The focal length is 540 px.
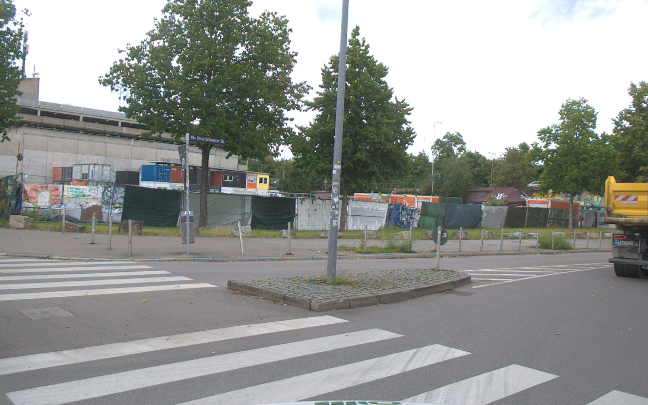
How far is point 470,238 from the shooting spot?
3157cm

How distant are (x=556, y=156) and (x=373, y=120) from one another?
907 inches

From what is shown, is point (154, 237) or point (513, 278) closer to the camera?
point (513, 278)

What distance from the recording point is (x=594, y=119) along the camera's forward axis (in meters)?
41.0

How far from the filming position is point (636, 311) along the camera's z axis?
9456 millimetres

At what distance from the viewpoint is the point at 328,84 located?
28387mm

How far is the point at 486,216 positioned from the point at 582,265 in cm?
2439

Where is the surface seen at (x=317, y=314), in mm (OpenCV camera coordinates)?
(-172, 1619, 8069)

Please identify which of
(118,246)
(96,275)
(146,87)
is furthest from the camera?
(146,87)

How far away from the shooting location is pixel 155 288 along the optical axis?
9753mm

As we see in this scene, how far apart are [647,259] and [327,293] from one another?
35.3ft

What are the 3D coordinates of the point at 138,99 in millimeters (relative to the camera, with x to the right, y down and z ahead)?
(-7980, -3967, 22775)

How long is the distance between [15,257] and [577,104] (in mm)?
39790

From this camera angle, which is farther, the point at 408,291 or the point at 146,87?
the point at 146,87

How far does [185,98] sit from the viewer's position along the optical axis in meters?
21.2

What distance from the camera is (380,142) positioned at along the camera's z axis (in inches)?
1032

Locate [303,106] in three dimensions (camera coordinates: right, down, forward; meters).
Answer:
(-1.23, -4.16, 25.68)

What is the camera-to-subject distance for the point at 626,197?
573 inches

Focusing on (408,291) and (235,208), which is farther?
(235,208)

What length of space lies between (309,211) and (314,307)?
23600 millimetres

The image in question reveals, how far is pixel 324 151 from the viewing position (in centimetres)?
2806

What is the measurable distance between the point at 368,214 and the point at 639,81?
29300 mm

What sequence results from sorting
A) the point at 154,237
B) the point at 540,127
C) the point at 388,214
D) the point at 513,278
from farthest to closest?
the point at 540,127 → the point at 388,214 → the point at 154,237 → the point at 513,278
